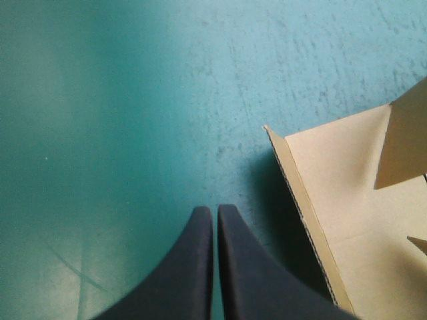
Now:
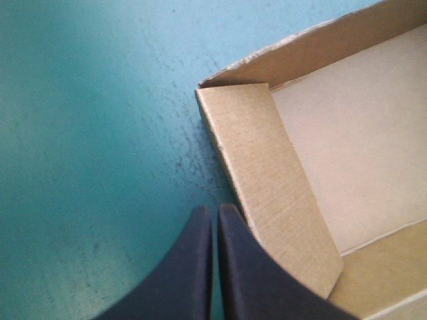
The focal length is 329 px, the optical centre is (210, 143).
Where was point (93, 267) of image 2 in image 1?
[212, 170]
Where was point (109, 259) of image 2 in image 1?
[231, 166]
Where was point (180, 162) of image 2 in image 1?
[325, 91]
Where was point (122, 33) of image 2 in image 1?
out of view
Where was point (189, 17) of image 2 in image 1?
out of view
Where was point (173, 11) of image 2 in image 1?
out of view
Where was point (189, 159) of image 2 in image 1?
[336, 91]
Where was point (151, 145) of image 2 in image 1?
[298, 67]
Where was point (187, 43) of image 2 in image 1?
out of view
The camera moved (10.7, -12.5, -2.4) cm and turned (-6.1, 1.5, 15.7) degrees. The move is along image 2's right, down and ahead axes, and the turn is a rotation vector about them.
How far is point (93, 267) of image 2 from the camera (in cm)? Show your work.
In image 1: (212, 170)
Lens distortion: small
Corrected for the turn = (212, 170) rotated by (6.1, -1.5, -15.7) degrees = (206, 135)
Disparity in y = 135 - 267 = -132 px
Pixels from centre = 135 - 143 = -8 px
Depth = (focal length * move down - pixels from centre * move ahead) / disparity = (329 * (-12.5) - (-8) * (-2.4)) / (-132) = (-4112.5 - 19.2) / (-132) = -4131.7 / (-132) = 31.3 cm
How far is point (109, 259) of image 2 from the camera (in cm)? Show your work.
In image 1: (231, 166)
Lens distortion: small
Corrected for the turn = (231, 166) rotated by (6.1, -1.5, -15.7) degrees = (223, 126)
Disparity in y = 126 - 259 = -133 px
Pixels from centre = 126 - 143 = -17 px
Depth = (focal length * move down - pixels from centre * move ahead) / disparity = (329 * (-12.5) - (-17) * (-2.4)) / (-133) = (-4112.5 - 40.8) / (-133) = -4153.3 / (-133) = 31.2 cm
